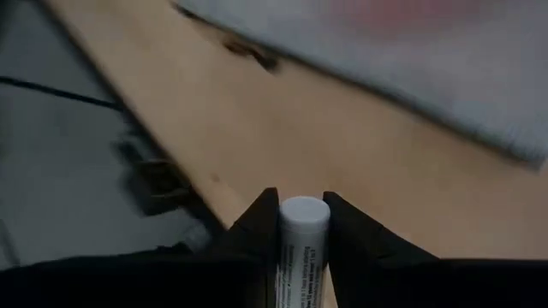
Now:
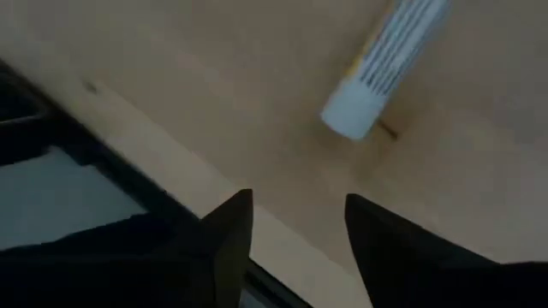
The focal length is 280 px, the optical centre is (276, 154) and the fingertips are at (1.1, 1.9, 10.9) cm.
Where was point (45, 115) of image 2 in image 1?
[187, 189]
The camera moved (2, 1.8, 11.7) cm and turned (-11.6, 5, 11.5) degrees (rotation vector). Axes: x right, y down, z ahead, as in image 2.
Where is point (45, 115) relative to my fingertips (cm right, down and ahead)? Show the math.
Same point in image 1: (187, 189)
Lens distortion: small
Without the rotation = (187, 189) rotated by (11.6, -5, -11.5) degrees = (164, 153)
Disparity in x = 164 - 45 = 119 px
Pixels from centre = 164 - 276 = -112 px
Depth = (focal length * move right - pixels from centre * move ahead) / disparity = (280 * 2 - (-112) * 11.7) / 119 = (560 - (-1310.4)) / 119 = 1870.4 / 119 = 15.7 cm
Right of the camera ≈ -13.2 cm
Down from the camera ≈ -2.3 cm
Offset = (right, down, depth) - fingertips = (-13.2, -2.3, 15.7) - (1.1, 1.9, 10.9) = (-14.3, -4.2, 4.8) cm
Between the fingers? no
